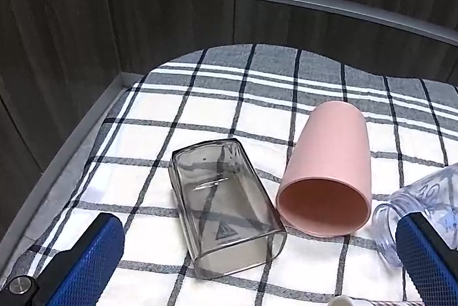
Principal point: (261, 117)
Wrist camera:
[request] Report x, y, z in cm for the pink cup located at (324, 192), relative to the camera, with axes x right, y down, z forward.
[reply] (5.3, 5.9, 26.7)
